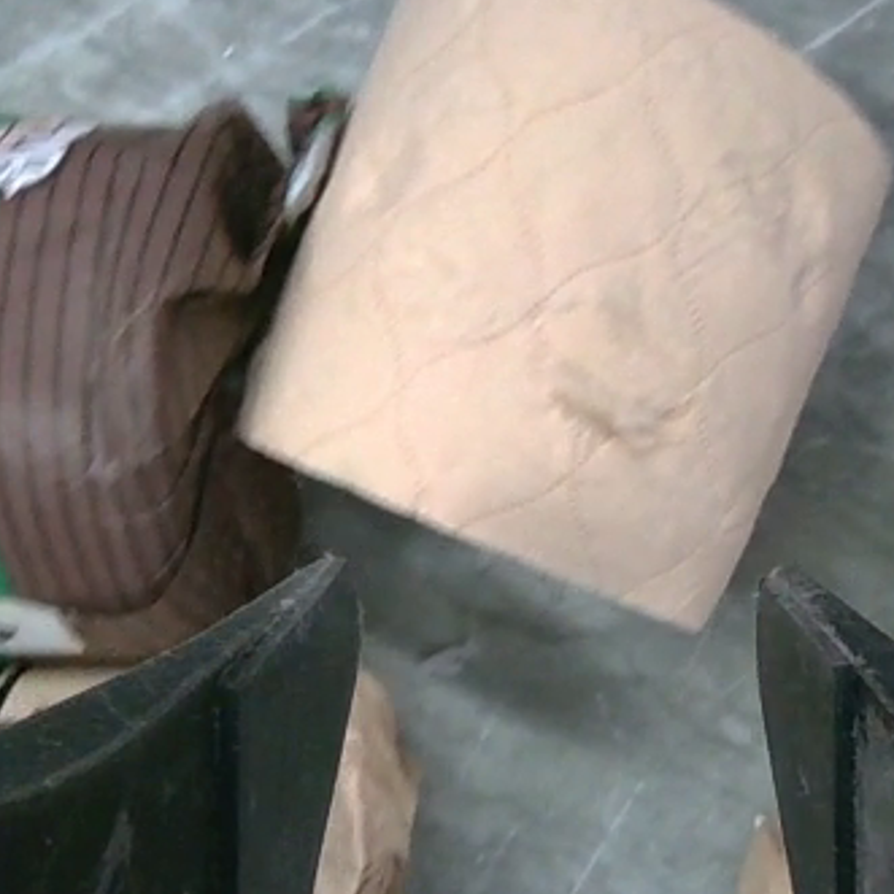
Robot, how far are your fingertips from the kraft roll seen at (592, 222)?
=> ~6.8 cm
